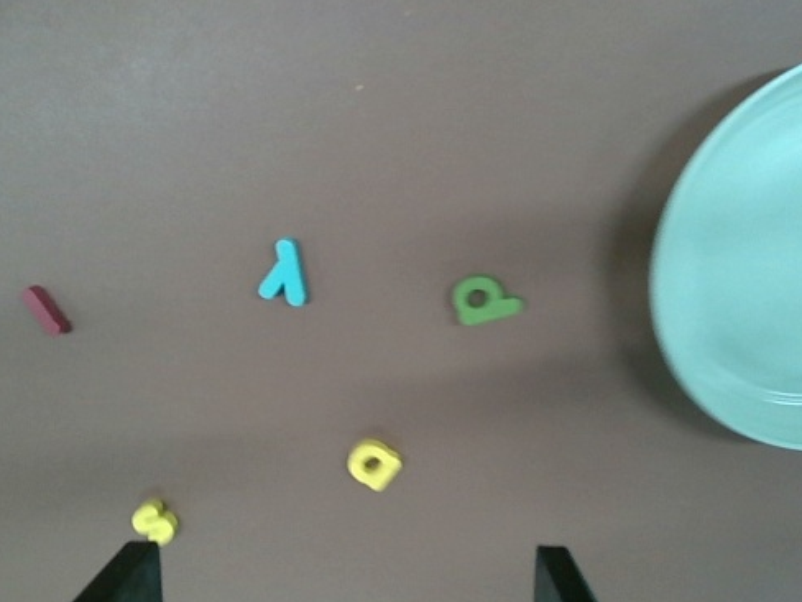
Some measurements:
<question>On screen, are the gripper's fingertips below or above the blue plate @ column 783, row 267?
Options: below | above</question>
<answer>below</answer>
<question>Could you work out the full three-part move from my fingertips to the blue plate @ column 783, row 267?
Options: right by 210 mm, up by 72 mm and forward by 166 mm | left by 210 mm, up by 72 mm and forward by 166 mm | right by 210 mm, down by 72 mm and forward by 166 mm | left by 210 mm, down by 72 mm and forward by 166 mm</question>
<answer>right by 210 mm, up by 72 mm and forward by 166 mm</answer>
